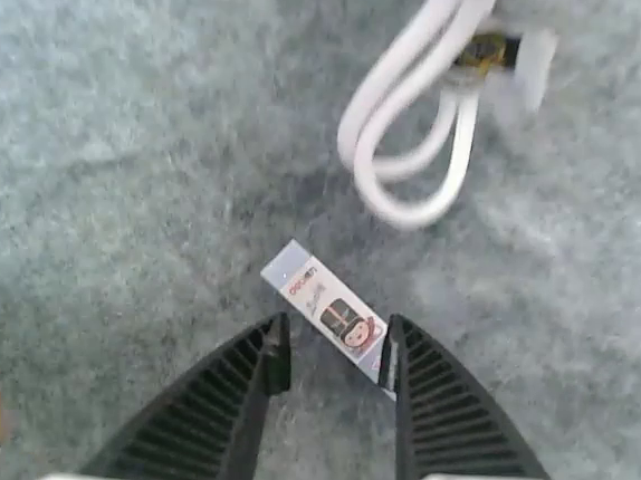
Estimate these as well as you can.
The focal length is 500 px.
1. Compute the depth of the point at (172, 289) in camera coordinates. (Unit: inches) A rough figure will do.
Approximately 7 inches.
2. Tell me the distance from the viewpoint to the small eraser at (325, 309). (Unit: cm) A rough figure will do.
Somewhere near 17 centimeters.
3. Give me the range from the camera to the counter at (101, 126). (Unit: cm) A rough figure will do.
Roughly 19 centimeters.
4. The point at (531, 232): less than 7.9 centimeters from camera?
no
